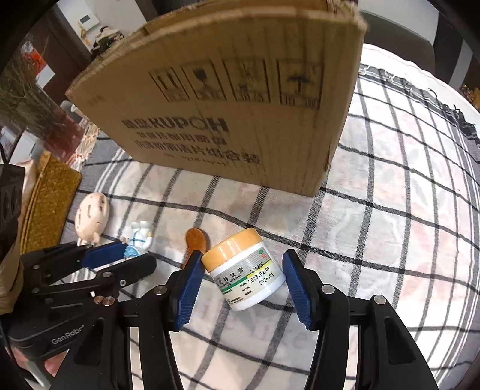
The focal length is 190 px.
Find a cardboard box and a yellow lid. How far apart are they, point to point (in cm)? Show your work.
Cardboard box: pixel (239, 90), depth ≈ 7.0 cm
Yellow lid: pixel (245, 238), depth ≈ 10.1 cm
Offset across the image ≈ 6.9 cm
Depth offset = 10.1 − 7.0 = 3.1 cm
Total distance = √(offset across the image² + depth offset²) = √(6.9² + 3.1²) = 7.6 cm
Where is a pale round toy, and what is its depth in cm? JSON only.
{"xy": [92, 215], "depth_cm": 17.5}
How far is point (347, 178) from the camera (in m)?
0.163
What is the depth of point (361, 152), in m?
0.169
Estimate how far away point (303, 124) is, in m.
0.079
